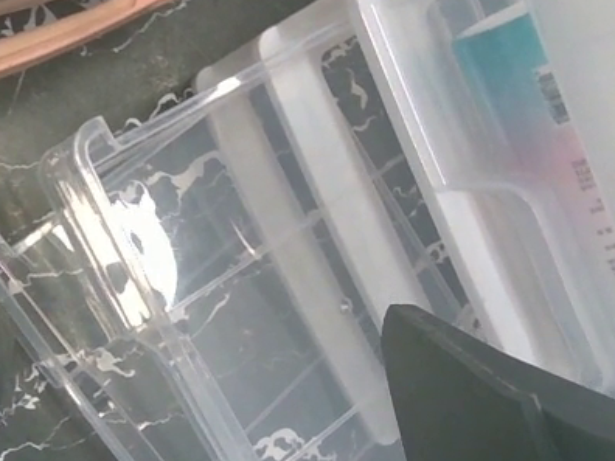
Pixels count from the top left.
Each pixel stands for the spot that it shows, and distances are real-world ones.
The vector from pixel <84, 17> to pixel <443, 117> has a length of 13.0 cm.
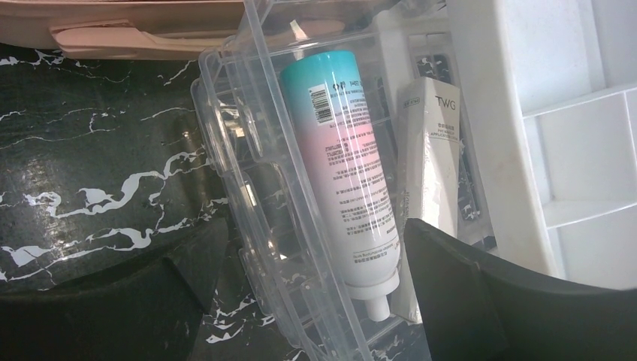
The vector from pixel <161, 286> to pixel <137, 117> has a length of 24.7 cm.
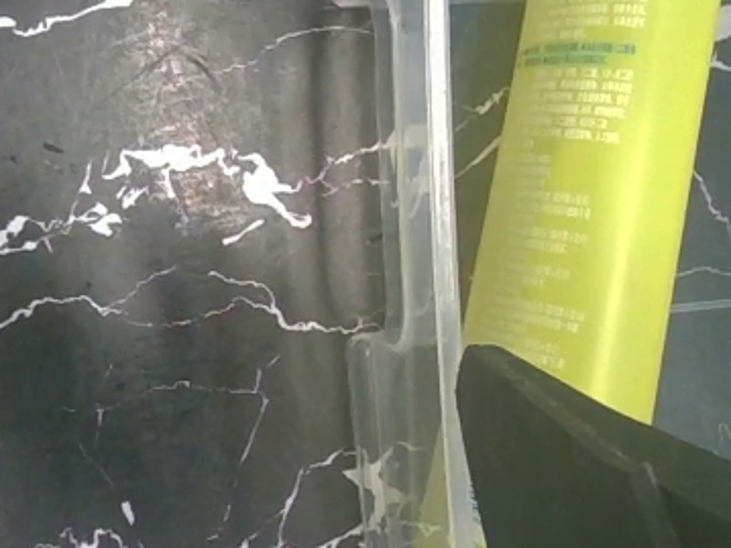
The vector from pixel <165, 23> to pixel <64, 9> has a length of 2.4 cm.
